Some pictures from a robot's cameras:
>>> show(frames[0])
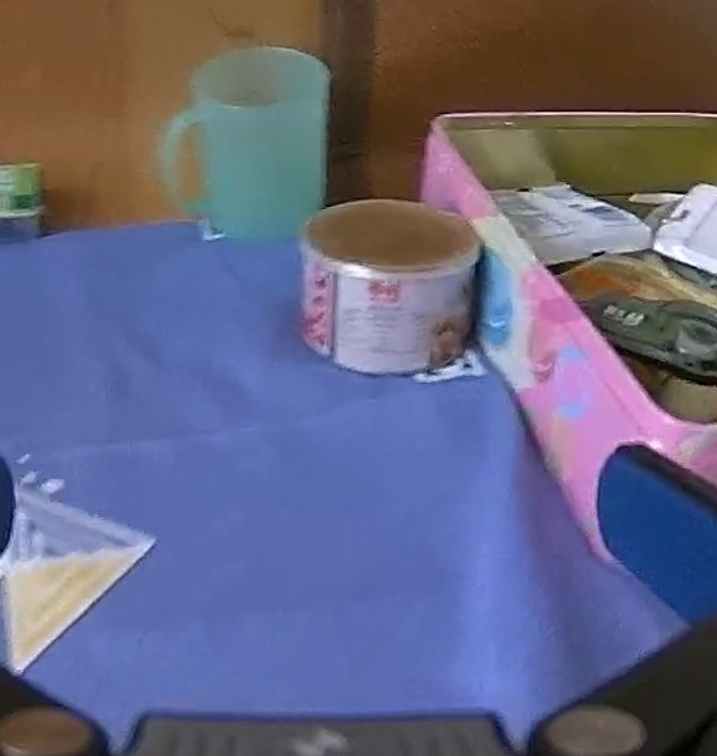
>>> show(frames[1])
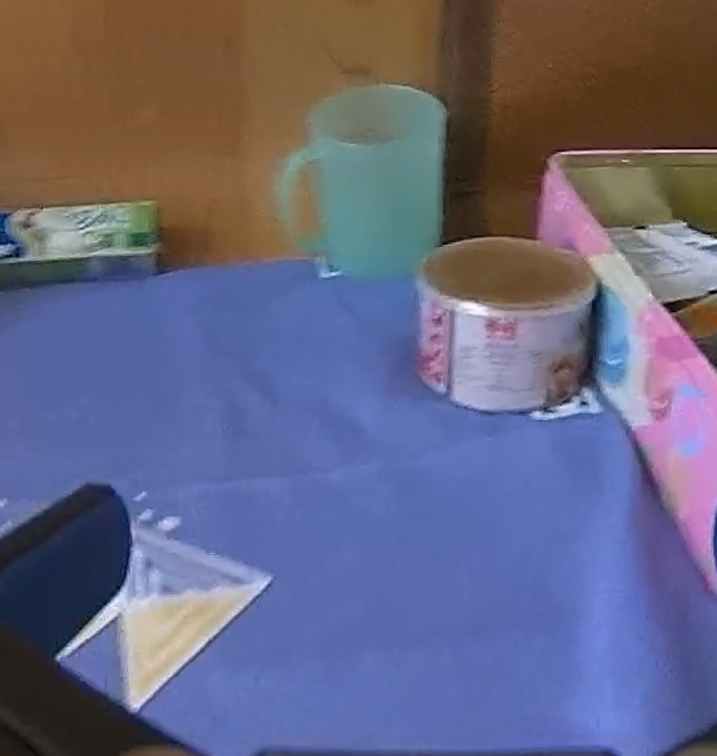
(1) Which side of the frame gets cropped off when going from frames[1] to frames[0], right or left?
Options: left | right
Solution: left
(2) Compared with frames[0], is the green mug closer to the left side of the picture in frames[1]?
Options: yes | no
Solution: no
